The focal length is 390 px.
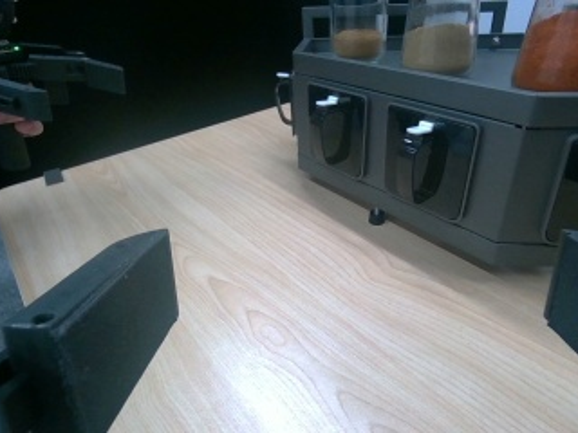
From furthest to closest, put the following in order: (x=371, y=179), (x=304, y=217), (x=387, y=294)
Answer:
(x=304, y=217) > (x=371, y=179) > (x=387, y=294)

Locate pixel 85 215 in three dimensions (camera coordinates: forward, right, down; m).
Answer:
(0.479, -0.236, -0.001)

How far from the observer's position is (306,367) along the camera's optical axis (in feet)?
0.879

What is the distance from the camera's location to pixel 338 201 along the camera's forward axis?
455 millimetres

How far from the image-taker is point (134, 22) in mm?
1373

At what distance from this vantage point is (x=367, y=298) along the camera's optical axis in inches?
12.46

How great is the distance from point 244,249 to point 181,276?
64 millimetres

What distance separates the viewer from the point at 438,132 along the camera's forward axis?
0.960 ft

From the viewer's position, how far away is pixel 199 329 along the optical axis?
0.310m

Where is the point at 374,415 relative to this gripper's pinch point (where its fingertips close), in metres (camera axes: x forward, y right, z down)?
(0.122, 0.033, 0.112)

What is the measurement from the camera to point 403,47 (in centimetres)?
35.6

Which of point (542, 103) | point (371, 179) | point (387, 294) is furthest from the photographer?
point (371, 179)

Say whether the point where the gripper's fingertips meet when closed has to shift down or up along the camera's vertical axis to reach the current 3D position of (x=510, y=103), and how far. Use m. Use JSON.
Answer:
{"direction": "up", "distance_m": 0.083}

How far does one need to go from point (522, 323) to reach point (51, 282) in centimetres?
40.4

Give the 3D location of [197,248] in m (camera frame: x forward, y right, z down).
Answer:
(0.403, -0.090, 0.032)

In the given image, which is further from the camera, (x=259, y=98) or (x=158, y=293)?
(x=259, y=98)

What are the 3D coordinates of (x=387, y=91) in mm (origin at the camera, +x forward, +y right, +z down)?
(330, 84, -107)

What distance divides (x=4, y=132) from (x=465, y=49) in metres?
0.458

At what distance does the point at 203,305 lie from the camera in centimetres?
33.1

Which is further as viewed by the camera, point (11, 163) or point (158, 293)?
point (11, 163)

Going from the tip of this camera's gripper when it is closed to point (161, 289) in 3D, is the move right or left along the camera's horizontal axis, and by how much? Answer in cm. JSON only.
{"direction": "left", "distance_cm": 4.7}

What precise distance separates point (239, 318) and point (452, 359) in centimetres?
16.1

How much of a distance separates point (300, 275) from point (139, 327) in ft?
0.897

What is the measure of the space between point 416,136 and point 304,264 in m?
0.152

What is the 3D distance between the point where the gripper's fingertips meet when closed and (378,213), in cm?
29.6

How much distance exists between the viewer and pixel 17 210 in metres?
0.506

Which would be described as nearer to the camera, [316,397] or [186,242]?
[316,397]
